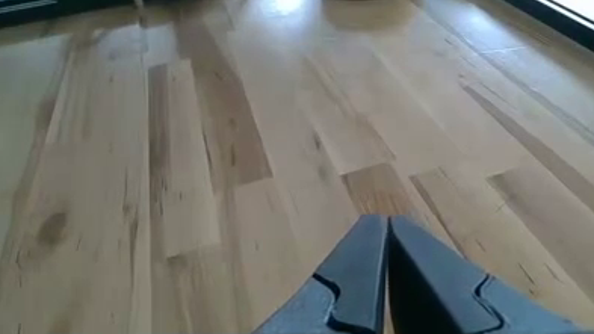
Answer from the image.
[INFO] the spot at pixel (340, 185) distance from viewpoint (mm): 341
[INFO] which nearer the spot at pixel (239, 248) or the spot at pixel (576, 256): spot at pixel (576, 256)
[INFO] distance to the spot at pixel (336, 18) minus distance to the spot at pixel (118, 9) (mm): -113
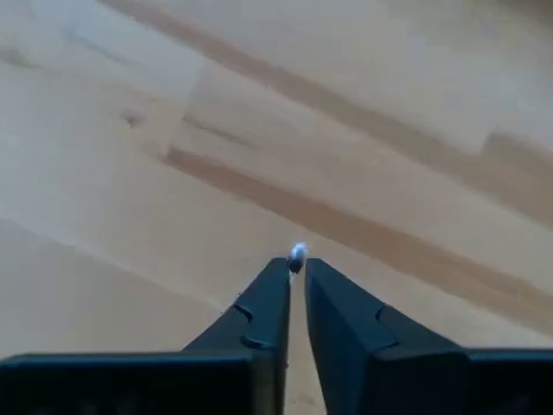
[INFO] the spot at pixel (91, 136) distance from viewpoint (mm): 137
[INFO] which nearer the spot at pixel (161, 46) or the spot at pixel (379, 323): spot at pixel (379, 323)
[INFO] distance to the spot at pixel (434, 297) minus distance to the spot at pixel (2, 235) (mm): 30
